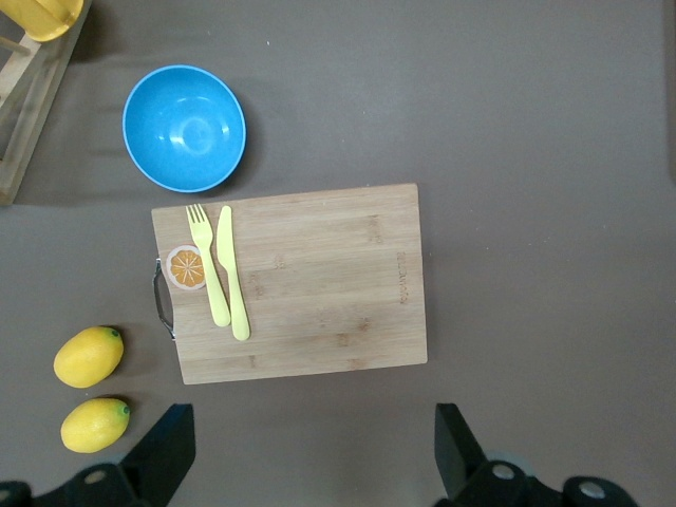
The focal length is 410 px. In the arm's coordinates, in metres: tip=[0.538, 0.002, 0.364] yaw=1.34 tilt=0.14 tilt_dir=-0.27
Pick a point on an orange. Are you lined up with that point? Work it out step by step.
Orange: at (184, 261)
Where the gripper would land: (334, 243)
Offset right in the image ~ -0.188 m
Offset up in the image ~ -0.017 m
Image right, in the arm's axes = (cos(yaw), sin(yaw)) = (cos(1.34), sin(1.34)) = (0.229, 0.973)
Image up, in the arm's axes = (-sin(yaw), cos(yaw)) = (-0.973, 0.229)
Move = offset right * image right + offset up * image up = -0.188 * (0.229, 0.973) + (-0.017) * (-0.973, 0.229) = (-0.027, -0.187) m
New position = tip + move = (0.538, 0.002) + (-0.027, -0.187) = (0.511, -0.185) m
Length of the move = sqrt((-0.027)**2 + (-0.187)**2) = 0.189 m
Lined up (within 0.02 m)? 0.189 >= 0.02, so no
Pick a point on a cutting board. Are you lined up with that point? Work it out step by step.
Cutting board: at (330, 259)
Where the gripper would land: (334, 243)
Offset right in the image ~ -0.006 m
Offset up in the image ~ -0.020 m
Image right, in the arm's axes = (cos(yaw), sin(yaw)) = (cos(1.34), sin(1.34)) = (0.229, 0.973)
Image up, in the arm's axes = (-sin(yaw), cos(yaw)) = (-0.973, 0.229)
Move = offset right * image right + offset up * image up = -0.006 * (0.229, 0.973) + (-0.020) * (-0.973, 0.229) = (0.018, -0.010) m
New position = tip + move = (0.538, 0.002) + (0.018, -0.010) = (0.556, -0.008) m
Length of the move = sqrt(0.018**2 + (-0.010)**2) = 0.021 m
Lined up (within 0.02 m)? 0.021 >= 0.02, so no
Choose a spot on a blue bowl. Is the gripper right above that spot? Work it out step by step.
Blue bowl: at (184, 129)
Where the gripper would land: (334, 243)
Offset right in the image ~ -0.174 m
Offset up in the image ~ 0.142 m
Image right, in the arm's axes = (cos(yaw), sin(yaw)) = (cos(1.34), sin(1.34)) = (0.229, 0.973)
Image up, in the arm's axes = (-sin(yaw), cos(yaw)) = (-0.973, 0.229)
Move = offset right * image right + offset up * image up = -0.174 * (0.229, 0.973) + 0.142 * (-0.973, 0.229) = (-0.178, -0.137) m
New position = tip + move = (0.538, 0.002) + (-0.178, -0.137) = (0.360, -0.135) m
Length of the move = sqrt((-0.178)**2 + (-0.137)**2) = 0.225 m
Lined up (within 0.02 m)? 0.225 >= 0.02, so no
